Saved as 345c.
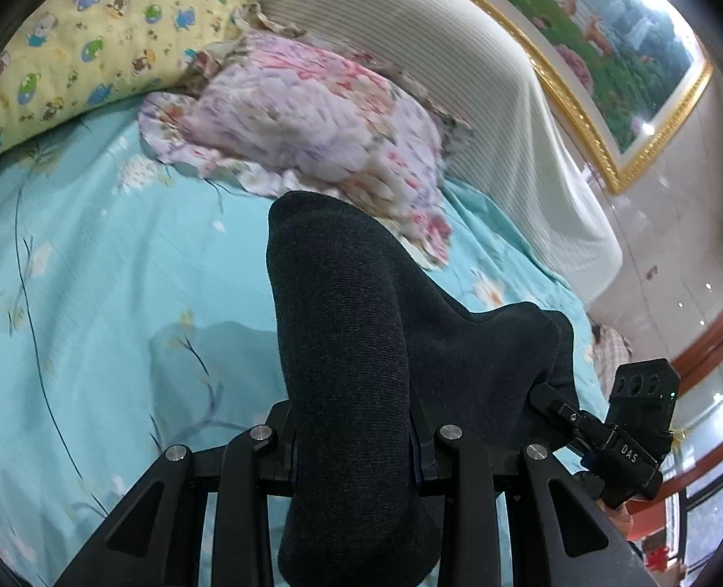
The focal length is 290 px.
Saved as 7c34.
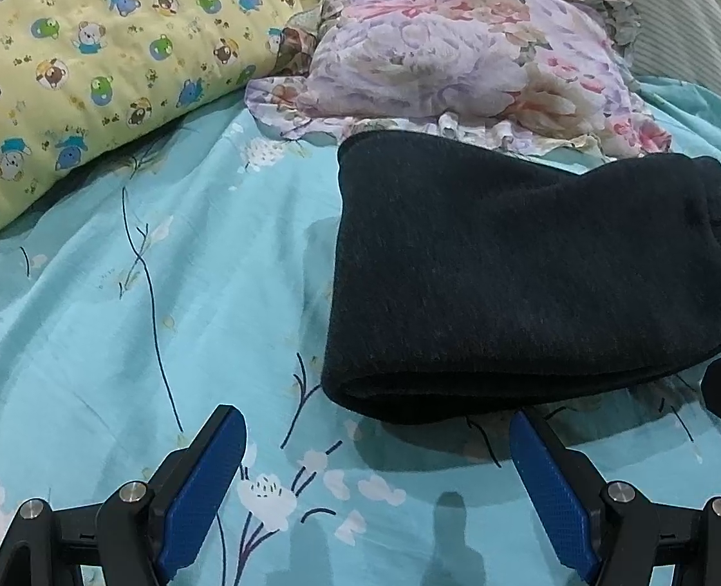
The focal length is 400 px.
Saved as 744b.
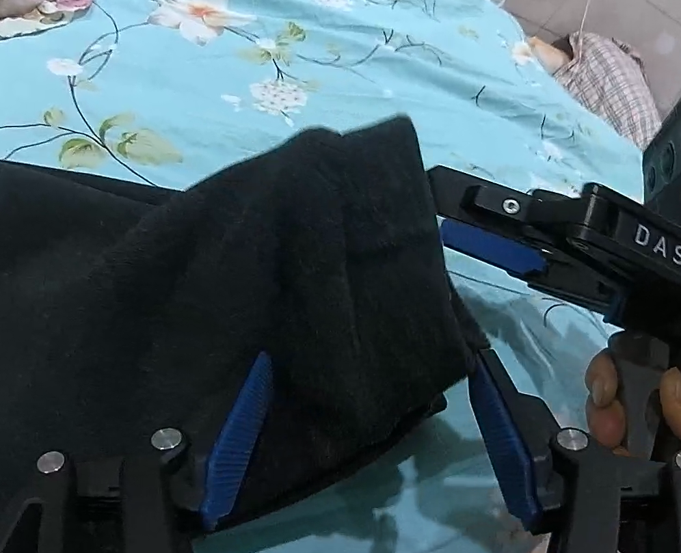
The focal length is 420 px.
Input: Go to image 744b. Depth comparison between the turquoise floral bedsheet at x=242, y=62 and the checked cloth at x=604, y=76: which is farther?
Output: the checked cloth
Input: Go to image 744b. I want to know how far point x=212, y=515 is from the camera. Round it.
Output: about 3 in
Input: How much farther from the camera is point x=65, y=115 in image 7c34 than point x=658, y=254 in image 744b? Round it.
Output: 5 in
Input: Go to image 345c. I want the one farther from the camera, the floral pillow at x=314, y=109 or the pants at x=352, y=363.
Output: the floral pillow
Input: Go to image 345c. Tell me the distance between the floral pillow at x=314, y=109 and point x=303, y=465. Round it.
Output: about 14 in
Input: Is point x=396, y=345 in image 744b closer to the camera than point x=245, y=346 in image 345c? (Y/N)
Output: Y
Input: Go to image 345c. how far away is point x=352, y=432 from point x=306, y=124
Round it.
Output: about 13 in
